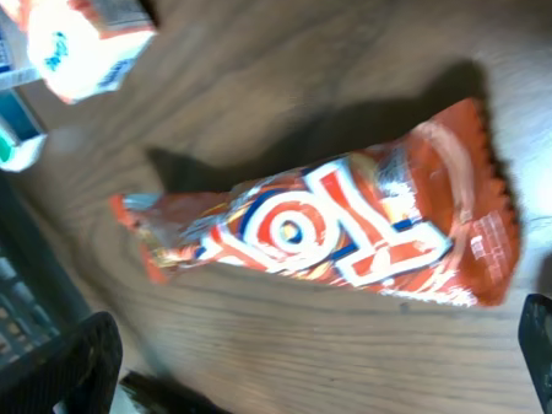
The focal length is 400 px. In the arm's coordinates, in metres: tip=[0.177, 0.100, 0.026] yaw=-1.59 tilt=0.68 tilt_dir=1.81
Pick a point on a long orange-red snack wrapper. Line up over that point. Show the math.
Long orange-red snack wrapper: at (385, 221)
Where the gripper would land: (356, 287)
Gap right in the picture ≈ 0.006 m
Gap up in the picture ≈ 0.024 m
Picture right, in the arm's axes = (cos(yaw), sin(yaw)) = (cos(-1.59), sin(-1.59)) = (-0.019, -1.000)
Picture up, in the arm's axes = (-sin(yaw), cos(yaw)) = (1.000, -0.019)
Move = gap right * picture right + gap up * picture up = 0.006 * (-0.019, -1.000) + 0.024 * (1.000, -0.019) = (0.024, -0.006) m
Goal = tip + move = (0.177, 0.100) + (0.024, -0.006) = (0.201, 0.094) m
Distance to move = sqrt(0.024^2 + (-0.006)^2) = 0.025 m
Lined up already (within 0.02 m)? 0.025 >= 0.02, so no
